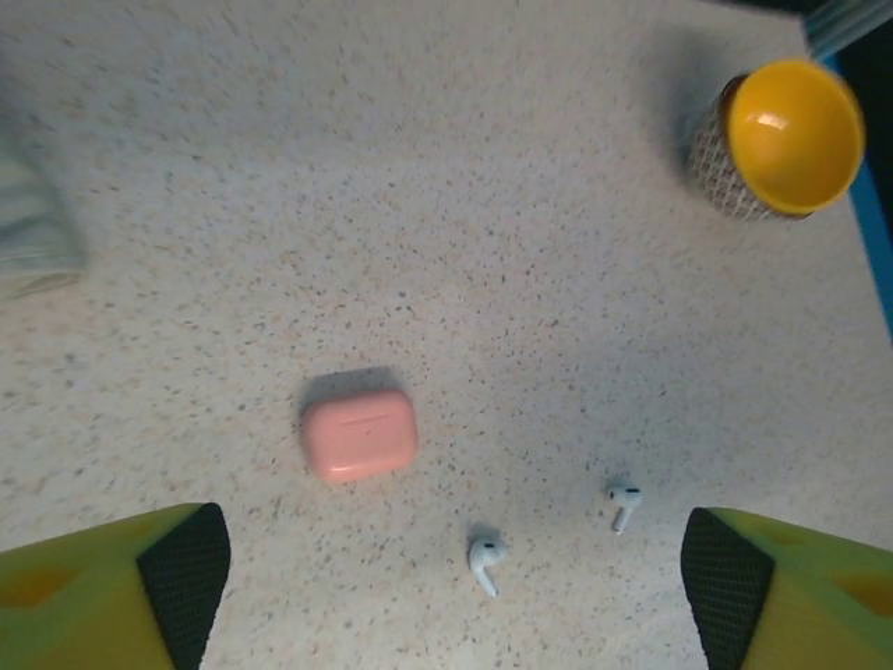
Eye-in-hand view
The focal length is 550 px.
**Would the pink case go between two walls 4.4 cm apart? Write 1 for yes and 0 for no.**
0

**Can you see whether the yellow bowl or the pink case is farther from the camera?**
the yellow bowl

